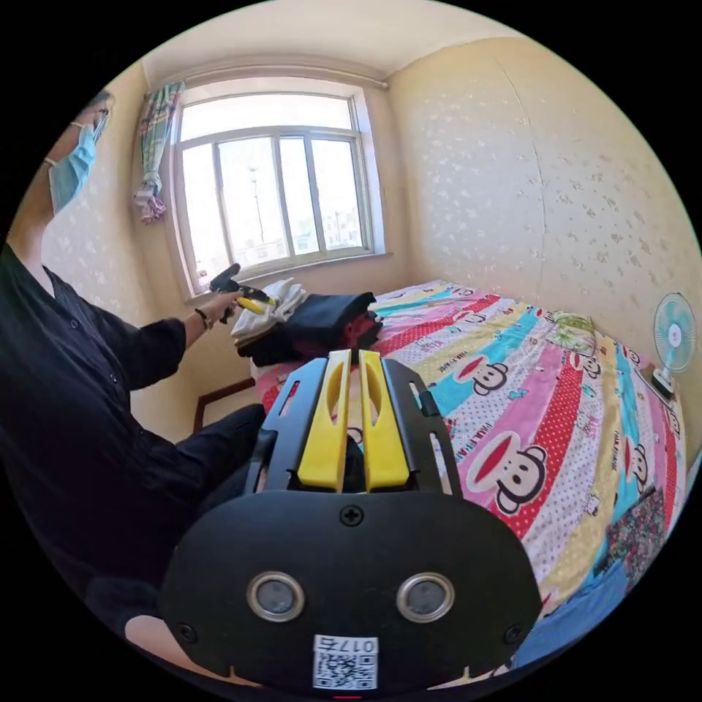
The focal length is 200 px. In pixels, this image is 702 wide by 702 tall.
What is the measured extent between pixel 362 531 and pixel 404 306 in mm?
1184

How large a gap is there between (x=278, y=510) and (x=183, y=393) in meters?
1.853

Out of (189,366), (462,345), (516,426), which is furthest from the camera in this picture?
(189,366)

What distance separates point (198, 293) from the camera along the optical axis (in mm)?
1256

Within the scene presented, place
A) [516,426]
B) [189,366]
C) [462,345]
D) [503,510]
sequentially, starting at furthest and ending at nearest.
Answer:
[189,366] → [462,345] → [516,426] → [503,510]

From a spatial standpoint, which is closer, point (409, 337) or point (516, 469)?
point (516, 469)

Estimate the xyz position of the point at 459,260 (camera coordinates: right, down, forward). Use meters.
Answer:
(0.848, -0.778, 1.378)

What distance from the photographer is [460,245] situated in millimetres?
1314

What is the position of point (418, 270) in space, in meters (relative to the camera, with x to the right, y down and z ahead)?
(0.638, -0.847, 1.799)

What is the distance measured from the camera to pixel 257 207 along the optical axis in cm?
126.6

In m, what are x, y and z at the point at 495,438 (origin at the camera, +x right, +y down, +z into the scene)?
(0.323, 0.177, 0.375)

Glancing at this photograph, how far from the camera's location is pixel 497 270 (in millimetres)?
1135

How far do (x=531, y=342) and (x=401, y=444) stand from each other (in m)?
0.957

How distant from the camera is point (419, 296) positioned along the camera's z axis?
1265 mm

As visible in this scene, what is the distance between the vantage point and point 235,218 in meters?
1.223

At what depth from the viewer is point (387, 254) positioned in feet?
5.632

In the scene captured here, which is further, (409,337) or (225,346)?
(225,346)

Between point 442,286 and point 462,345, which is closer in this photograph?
point 462,345

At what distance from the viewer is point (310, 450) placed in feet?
0.222

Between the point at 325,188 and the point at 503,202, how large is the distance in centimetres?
143.2

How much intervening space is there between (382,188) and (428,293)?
1104 mm

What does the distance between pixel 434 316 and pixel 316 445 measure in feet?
3.377

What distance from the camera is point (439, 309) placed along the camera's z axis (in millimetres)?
1042
